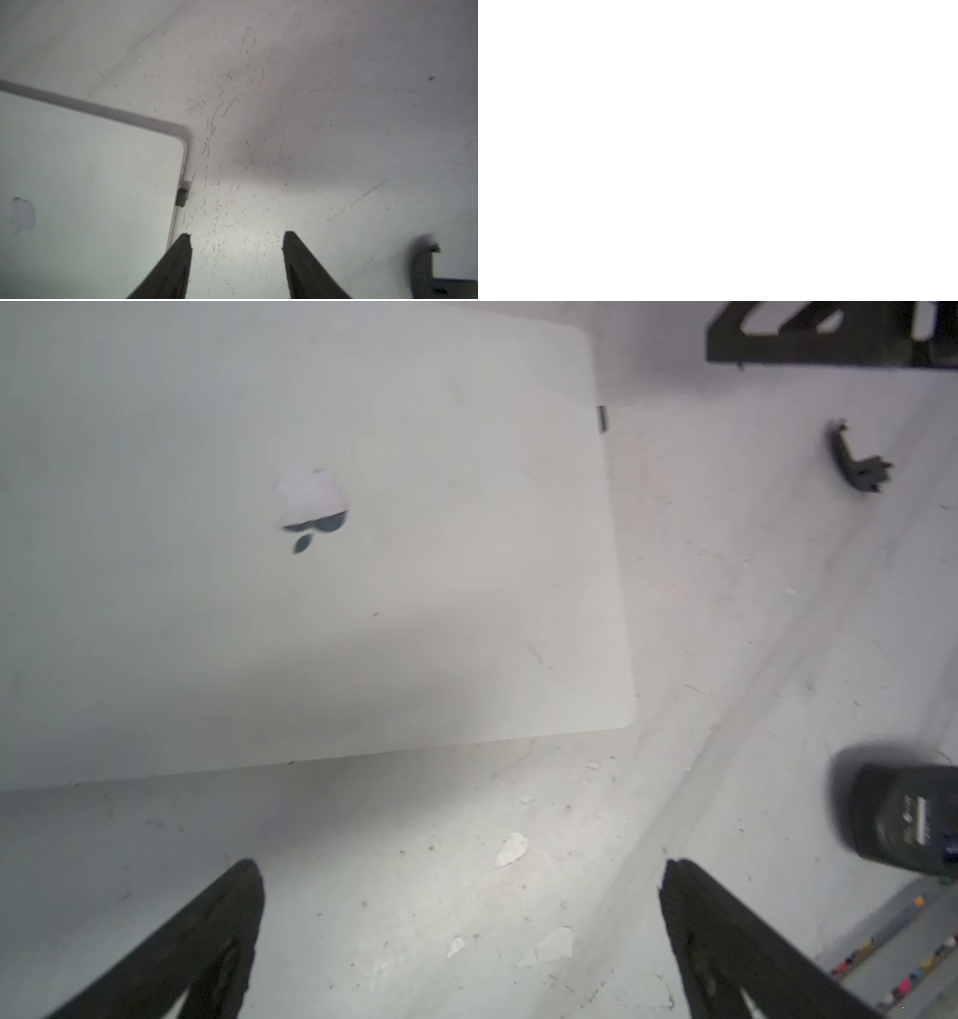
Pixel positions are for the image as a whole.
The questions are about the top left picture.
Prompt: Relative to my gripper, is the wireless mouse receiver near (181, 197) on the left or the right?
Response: left

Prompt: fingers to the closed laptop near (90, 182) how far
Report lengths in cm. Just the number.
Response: 15.0

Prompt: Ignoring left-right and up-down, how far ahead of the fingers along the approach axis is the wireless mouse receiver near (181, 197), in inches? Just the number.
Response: 2.0

